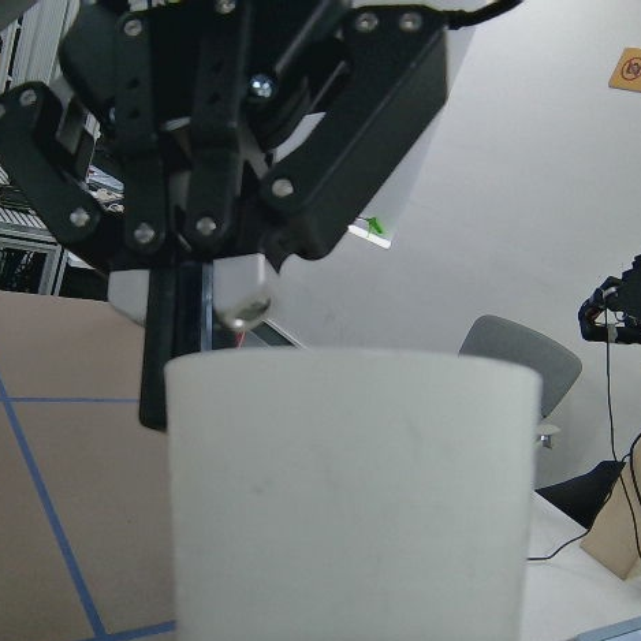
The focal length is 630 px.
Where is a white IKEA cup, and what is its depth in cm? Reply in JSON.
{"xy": [350, 484], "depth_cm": 11.0}
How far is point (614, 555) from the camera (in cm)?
114.3
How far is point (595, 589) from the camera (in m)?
1.07
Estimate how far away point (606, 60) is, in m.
2.50
